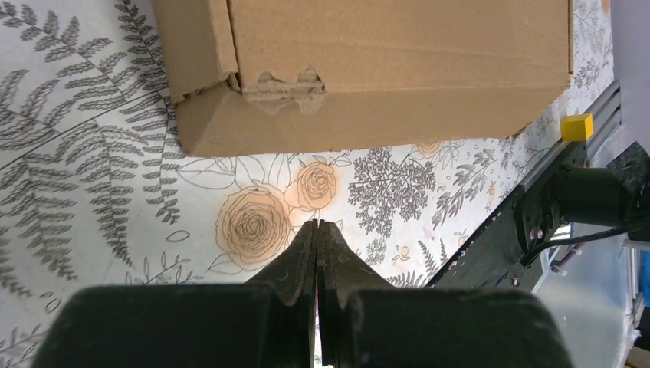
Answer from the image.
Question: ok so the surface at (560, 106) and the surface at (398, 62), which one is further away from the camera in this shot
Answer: The farther one is the surface at (560, 106).

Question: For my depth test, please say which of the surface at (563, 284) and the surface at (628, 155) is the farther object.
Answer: My answer is the surface at (563, 284).

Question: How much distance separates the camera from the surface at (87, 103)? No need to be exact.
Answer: 0.12 m or so.

